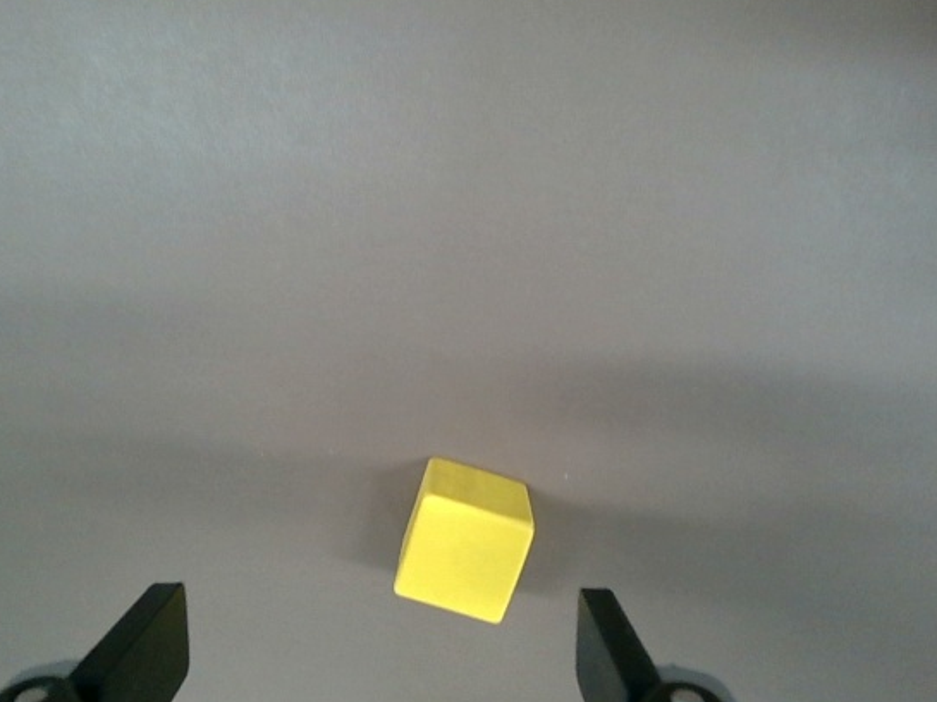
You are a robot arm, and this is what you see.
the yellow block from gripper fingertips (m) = 0.121
